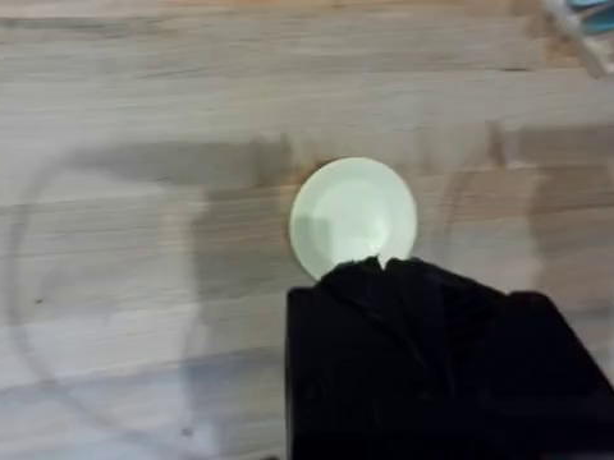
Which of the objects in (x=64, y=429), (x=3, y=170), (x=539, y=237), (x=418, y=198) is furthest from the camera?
(x=539, y=237)

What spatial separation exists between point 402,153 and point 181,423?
0.992ft

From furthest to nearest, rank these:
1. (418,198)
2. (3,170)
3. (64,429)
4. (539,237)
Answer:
(539,237) > (418,198) > (64,429) > (3,170)

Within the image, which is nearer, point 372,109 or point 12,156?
point 12,156

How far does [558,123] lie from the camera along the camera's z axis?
0.46 m

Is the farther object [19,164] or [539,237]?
[539,237]

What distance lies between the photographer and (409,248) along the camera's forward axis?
426 mm

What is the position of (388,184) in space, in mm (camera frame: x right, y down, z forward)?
(71, -40, 417)

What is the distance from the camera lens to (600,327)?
1.628 feet

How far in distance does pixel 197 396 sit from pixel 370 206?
0.22m

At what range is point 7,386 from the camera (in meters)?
0.35

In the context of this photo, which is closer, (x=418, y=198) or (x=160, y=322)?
(x=160, y=322)

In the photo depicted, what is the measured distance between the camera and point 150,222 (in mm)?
369

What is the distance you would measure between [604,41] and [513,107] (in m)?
0.10

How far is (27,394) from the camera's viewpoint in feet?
1.15

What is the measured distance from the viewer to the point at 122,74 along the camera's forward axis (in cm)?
35.6

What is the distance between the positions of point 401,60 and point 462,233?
0.17 metres

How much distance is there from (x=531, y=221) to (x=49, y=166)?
1.415 ft

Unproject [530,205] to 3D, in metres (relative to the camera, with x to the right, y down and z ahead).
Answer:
(0.213, -0.024, 0.461)

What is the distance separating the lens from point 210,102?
1.232 ft

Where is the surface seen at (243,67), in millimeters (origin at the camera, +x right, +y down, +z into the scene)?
(-52, -134, 380)

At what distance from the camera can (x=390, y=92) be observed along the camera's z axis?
415 millimetres

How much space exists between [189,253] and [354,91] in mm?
198
